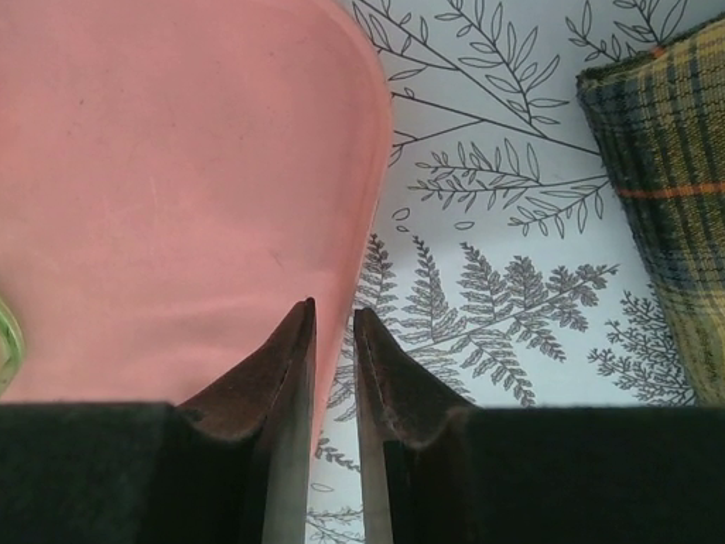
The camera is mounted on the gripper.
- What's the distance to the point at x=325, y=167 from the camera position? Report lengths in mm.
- about 141 millimeters
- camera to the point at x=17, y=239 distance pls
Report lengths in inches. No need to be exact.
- about 7 inches
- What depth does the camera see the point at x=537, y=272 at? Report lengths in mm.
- about 152 millimeters
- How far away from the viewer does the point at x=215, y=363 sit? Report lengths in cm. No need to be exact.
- about 18 centimeters
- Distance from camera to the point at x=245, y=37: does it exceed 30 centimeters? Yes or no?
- no
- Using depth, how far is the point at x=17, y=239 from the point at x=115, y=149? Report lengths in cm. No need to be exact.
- about 5 centimeters
